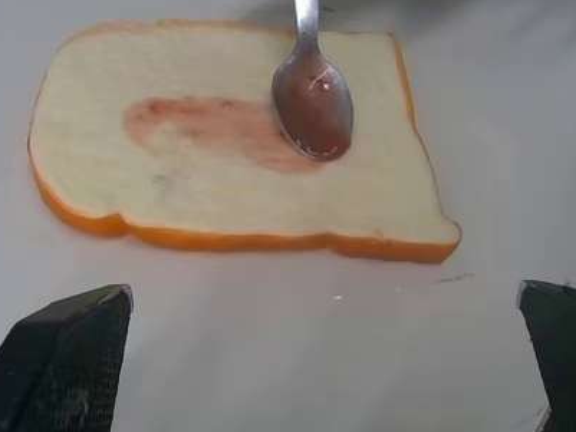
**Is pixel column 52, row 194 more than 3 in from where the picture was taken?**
Yes.

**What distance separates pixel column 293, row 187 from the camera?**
Roughly 7.3 in.

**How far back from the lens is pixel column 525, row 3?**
Roughly 11.9 in.

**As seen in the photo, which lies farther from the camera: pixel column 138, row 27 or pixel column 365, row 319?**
Pixel column 138, row 27.

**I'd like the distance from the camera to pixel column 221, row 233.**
Roughly 6.7 in.

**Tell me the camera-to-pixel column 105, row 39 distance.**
Roughly 8.5 in.

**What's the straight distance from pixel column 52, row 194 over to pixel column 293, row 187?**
Roughly 2.9 in.

